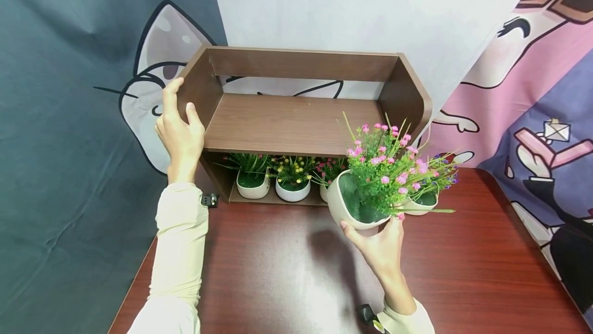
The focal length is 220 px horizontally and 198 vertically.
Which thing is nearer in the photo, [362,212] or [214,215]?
[362,212]

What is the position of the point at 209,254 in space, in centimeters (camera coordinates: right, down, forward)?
(-21.8, 23.8, 53.6)

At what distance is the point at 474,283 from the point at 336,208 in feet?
1.427

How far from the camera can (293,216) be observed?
613mm

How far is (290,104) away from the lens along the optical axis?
0.509m

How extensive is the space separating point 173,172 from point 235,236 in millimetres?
296

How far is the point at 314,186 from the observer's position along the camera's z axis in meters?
0.613

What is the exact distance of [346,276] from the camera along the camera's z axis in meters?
0.512

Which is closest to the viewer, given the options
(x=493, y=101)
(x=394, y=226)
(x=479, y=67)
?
(x=394, y=226)

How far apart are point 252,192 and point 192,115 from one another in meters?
0.293

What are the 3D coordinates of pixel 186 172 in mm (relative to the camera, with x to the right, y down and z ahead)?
(-174, 8, 338)

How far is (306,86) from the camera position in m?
0.502

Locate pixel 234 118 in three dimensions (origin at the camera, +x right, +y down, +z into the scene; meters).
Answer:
(-0.139, -0.119, 0.469)

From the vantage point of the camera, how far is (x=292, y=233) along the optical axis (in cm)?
57.4

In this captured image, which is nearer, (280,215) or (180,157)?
(180,157)

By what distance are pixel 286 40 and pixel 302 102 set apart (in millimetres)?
144

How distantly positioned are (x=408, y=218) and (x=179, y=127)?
60.9 centimetres

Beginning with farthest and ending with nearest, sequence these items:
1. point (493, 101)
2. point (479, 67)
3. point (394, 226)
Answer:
1. point (493, 101)
2. point (479, 67)
3. point (394, 226)

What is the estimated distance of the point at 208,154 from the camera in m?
0.464

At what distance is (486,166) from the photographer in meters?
0.712

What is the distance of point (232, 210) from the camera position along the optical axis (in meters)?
0.613

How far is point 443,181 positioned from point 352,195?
0.967 feet
